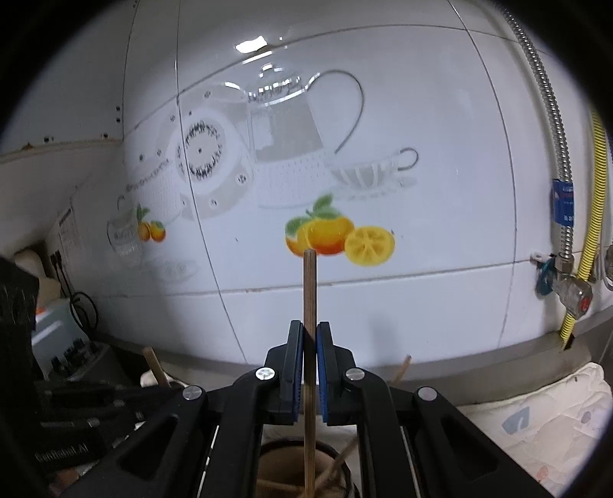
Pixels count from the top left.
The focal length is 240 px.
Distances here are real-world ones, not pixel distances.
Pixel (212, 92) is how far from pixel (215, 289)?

about 228 millimeters

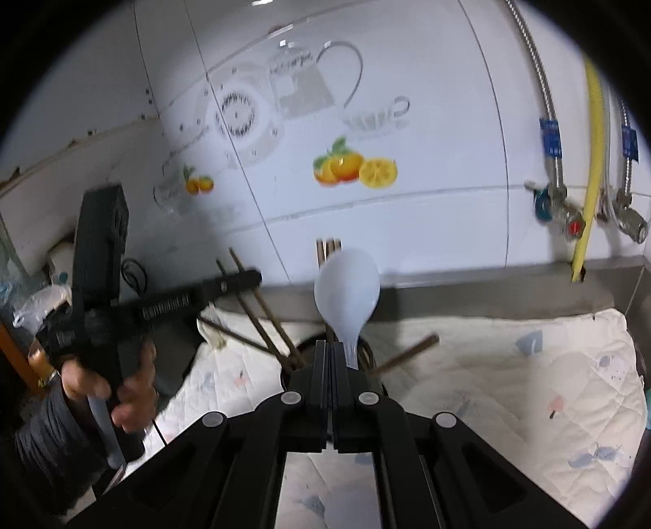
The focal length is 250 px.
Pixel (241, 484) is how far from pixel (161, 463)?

about 24 millimeters

